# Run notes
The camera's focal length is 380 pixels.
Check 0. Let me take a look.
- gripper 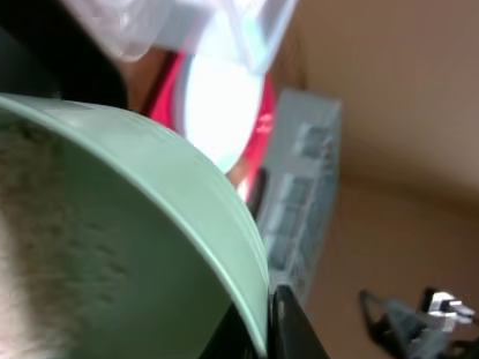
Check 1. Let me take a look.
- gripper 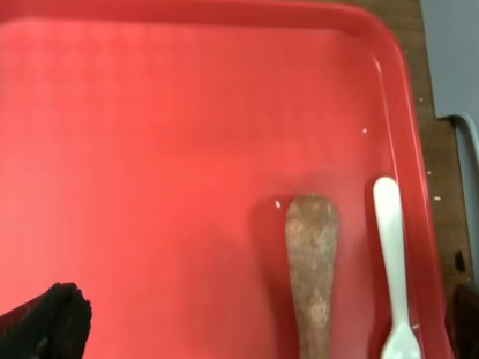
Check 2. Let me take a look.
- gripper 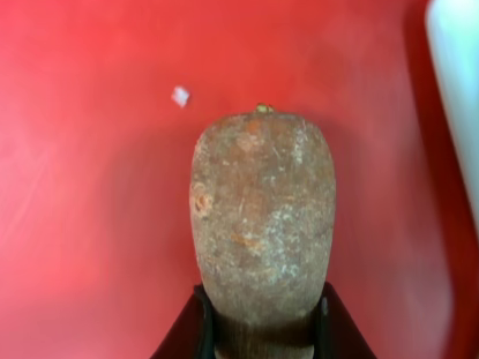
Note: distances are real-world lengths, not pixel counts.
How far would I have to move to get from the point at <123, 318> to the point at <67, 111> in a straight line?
Around 5.8 centimeters.

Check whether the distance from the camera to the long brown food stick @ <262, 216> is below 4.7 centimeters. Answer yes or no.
no

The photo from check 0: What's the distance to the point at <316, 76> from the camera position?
75.5 centimeters.

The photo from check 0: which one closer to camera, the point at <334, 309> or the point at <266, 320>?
Going with the point at <266, 320>.

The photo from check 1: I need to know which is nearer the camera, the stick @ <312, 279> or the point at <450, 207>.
That would be the stick @ <312, 279>.

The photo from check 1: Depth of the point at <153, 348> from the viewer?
Maybe 22.2 centimeters.

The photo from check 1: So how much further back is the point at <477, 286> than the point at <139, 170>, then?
Around 5.3 centimeters, I think.

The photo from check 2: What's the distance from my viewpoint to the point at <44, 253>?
That's 10.5 centimeters.

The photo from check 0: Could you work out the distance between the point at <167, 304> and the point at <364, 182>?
Approximately 109.9 centimeters.

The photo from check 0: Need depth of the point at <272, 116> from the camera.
I'd say 57.8 centimeters.

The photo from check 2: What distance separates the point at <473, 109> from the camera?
It's 10.1 centimeters away.

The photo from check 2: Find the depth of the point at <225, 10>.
Looks like 10.2 centimeters.

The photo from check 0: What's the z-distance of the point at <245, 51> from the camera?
19.6 centimeters, roughly.

